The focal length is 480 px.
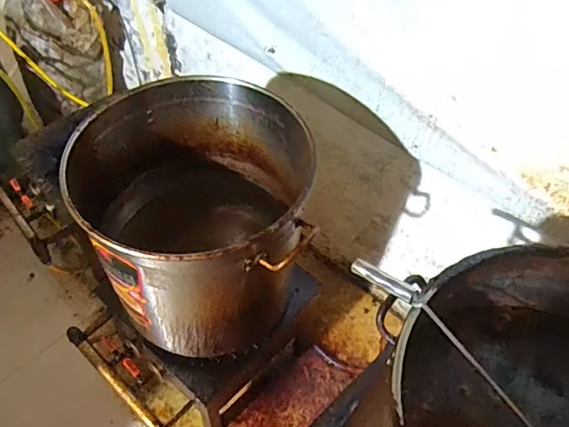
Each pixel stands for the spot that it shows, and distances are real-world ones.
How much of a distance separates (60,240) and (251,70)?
0.823 m

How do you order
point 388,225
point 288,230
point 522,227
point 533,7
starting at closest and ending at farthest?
point 288,230, point 533,7, point 522,227, point 388,225

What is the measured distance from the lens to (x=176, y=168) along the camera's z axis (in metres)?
1.165

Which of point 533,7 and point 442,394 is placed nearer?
point 442,394

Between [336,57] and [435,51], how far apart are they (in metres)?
0.230

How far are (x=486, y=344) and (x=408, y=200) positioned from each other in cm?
60.3

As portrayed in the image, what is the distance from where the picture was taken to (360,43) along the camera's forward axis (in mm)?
1102

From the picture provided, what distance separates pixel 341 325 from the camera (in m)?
1.594

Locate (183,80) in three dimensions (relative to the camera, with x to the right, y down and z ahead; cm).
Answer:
(-21.6, -27.5, 99.9)

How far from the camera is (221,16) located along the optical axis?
142.7 cm

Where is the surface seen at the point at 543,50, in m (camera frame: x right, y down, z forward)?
(0.441, -0.278, 0.922)

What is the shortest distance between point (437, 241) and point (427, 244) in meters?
0.033

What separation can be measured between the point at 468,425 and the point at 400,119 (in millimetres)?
655

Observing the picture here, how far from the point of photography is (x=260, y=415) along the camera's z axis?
1390 mm

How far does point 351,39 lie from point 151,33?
921 millimetres

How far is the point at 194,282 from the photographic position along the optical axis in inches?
31.41

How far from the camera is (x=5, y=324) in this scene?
4.884 ft

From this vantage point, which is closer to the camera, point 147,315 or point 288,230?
point 288,230

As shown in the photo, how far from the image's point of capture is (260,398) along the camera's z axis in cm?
142.2

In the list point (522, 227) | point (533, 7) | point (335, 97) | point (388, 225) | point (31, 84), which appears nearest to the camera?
point (533, 7)

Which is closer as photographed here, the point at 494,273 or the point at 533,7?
the point at 494,273

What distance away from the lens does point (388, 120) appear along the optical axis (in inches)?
45.09

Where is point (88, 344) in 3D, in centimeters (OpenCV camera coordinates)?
(-51.6, 34.4, 117.8)
